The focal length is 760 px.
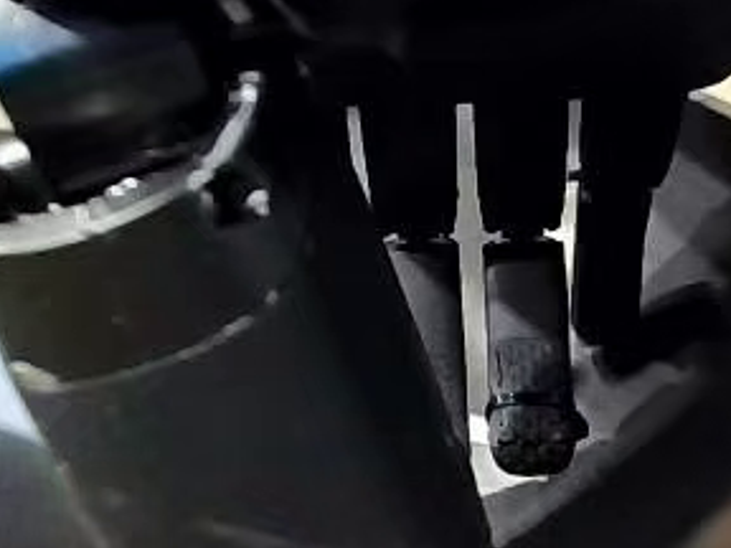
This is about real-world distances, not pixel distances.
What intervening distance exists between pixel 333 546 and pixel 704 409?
2.17 inches

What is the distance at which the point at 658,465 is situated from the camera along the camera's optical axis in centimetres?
9.7

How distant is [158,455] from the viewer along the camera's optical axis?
67 mm

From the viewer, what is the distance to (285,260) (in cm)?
6.3

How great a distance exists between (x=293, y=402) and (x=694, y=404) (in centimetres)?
5.9

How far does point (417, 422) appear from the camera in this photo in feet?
0.23

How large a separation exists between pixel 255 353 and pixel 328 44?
26 millimetres

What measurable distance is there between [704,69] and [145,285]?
0.05 meters

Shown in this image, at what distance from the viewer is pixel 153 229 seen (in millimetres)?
60

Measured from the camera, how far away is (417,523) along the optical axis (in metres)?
0.07

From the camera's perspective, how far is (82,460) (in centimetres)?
6.8

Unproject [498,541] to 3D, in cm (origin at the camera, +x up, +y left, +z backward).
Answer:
(-3.4, -1.7, -9.3)

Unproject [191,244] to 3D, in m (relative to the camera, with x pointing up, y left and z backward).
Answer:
(0.002, 0.013, -0.061)

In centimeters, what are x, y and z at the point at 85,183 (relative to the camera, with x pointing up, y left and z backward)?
(0.7, 2.2, -6.5)

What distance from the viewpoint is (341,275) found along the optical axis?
6.6 centimetres

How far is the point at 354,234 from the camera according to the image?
2.64 inches

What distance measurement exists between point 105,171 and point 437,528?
44 mm
